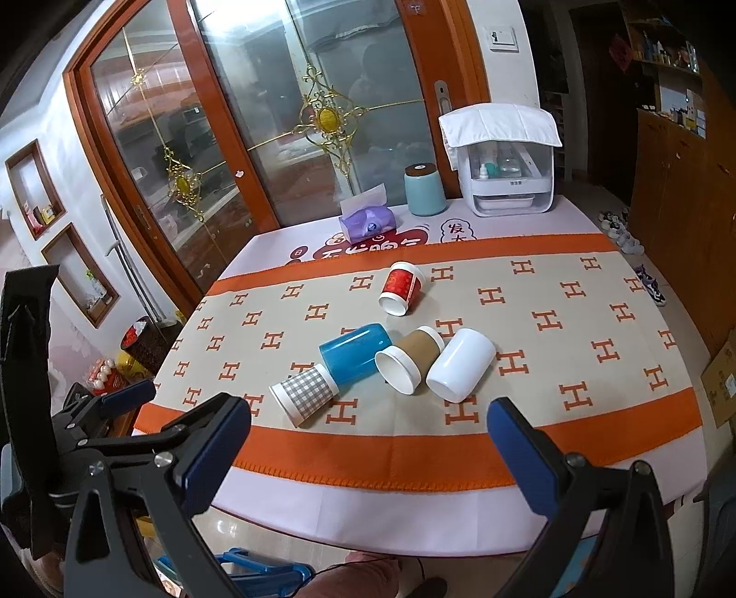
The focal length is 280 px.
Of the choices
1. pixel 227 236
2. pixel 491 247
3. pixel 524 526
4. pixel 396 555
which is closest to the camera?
pixel 524 526

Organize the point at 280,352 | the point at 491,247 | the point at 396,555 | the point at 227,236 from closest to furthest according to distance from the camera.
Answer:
the point at 396,555
the point at 280,352
the point at 491,247
the point at 227,236

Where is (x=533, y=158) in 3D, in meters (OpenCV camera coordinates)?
(0.408, -0.391, 0.529)

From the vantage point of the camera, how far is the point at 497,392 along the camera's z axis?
35.1 cm

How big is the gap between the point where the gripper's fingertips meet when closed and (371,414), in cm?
27.1

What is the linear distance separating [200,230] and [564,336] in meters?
1.43

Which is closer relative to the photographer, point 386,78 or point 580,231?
point 580,231

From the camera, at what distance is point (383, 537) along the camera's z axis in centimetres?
25.6

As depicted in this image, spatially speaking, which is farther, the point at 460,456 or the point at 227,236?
the point at 227,236

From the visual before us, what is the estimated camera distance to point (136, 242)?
40.35 inches

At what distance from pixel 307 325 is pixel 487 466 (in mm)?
409

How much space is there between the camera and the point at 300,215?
3.116 feet

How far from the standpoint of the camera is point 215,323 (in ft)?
2.11

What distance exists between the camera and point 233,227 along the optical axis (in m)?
1.10

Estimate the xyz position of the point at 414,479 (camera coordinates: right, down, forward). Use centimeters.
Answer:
(5.6, 19.9, 30.0)

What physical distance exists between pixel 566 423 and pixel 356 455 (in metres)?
0.28

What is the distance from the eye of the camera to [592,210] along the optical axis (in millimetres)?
1786

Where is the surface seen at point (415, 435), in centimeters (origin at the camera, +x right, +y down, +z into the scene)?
(6.1, 15.6, 34.2)

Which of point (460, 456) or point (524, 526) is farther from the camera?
point (460, 456)

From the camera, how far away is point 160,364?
126.4 centimetres

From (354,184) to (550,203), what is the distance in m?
0.61

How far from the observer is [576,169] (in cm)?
213.7

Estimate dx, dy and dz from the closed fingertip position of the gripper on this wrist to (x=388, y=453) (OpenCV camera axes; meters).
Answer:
(0.024, 0.141, 0.204)

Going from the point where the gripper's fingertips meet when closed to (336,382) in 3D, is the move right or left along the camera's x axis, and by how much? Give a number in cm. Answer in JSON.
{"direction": "left", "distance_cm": 4.8}

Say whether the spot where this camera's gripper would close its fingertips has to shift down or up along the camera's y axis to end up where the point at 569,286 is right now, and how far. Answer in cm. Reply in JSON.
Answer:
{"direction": "up", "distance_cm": 9.4}

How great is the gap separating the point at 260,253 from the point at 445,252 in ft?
1.93

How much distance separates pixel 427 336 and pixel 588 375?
259 millimetres
